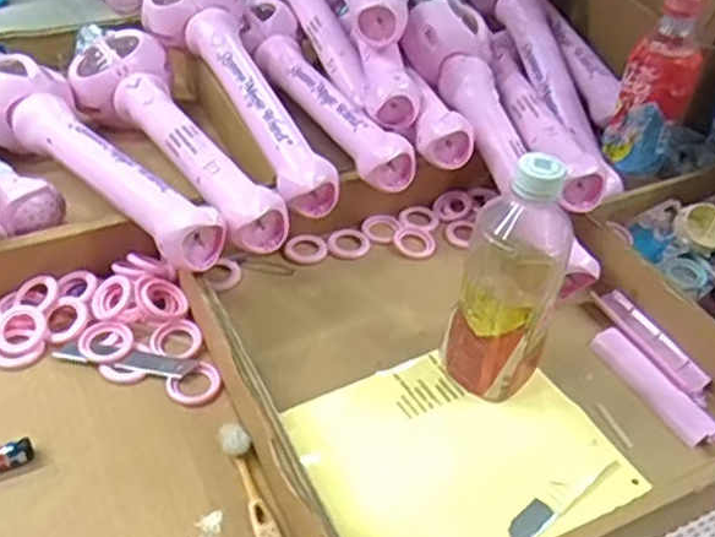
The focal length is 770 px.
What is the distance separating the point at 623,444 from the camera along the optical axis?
21.38 inches

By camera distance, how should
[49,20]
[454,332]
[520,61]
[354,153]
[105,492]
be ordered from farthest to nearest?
[49,20], [520,61], [354,153], [454,332], [105,492]

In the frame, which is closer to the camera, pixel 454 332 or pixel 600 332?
pixel 454 332

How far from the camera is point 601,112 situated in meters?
0.75

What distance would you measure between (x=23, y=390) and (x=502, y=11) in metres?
0.58

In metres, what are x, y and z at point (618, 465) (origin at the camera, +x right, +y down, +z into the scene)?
(0.182, 0.137, 0.530)

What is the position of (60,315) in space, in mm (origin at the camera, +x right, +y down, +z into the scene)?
(-226, 36, 596)

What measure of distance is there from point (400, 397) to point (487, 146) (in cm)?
26.2

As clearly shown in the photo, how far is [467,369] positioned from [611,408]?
0.373 feet

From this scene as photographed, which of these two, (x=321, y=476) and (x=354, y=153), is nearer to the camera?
(x=321, y=476)

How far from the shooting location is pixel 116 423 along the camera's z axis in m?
0.53

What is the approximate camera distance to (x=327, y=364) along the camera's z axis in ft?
1.92

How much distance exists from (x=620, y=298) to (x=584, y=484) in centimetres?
19.4

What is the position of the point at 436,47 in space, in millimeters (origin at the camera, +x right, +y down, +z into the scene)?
(76, -211, 735)

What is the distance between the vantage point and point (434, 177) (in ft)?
2.42

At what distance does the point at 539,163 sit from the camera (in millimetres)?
472

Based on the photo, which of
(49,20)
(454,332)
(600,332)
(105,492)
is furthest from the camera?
(49,20)

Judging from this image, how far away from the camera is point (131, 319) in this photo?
58.5 cm

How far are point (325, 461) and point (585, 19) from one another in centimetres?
62.3

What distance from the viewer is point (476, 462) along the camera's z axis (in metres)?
0.52

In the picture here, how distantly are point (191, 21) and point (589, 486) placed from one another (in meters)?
0.55

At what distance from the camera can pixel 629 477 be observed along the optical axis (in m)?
0.52

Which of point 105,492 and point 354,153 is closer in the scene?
point 105,492
